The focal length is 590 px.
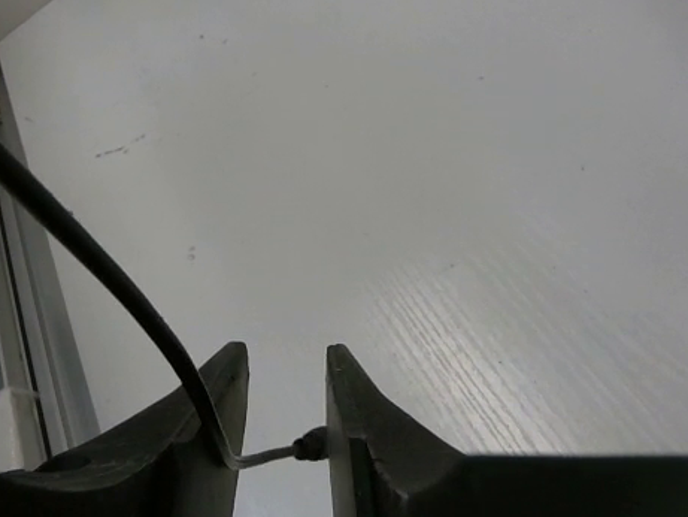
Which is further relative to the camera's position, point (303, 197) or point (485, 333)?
point (303, 197)

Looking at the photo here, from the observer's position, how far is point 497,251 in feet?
0.839

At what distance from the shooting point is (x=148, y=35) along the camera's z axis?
45.0 cm

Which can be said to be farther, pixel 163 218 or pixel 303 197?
pixel 163 218

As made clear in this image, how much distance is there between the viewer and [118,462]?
72 millimetres

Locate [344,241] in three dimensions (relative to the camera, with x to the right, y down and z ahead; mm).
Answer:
(0, -8, 287)

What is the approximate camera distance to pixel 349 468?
0.240 feet

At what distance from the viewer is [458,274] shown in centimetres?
25.6

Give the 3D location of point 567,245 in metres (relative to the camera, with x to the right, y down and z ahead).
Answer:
(0.091, -0.005, 0.246)

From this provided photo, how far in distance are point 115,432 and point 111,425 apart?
216 millimetres

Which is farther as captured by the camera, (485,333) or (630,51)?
(630,51)

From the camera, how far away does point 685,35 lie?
279 millimetres

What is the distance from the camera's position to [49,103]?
45.4 cm

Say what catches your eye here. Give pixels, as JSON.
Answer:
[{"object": "cable", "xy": [11, 183]}]

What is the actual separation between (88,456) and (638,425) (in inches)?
7.47

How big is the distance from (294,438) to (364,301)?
0.222 feet

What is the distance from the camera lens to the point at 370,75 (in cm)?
33.9

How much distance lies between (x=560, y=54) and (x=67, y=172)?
0.318 meters
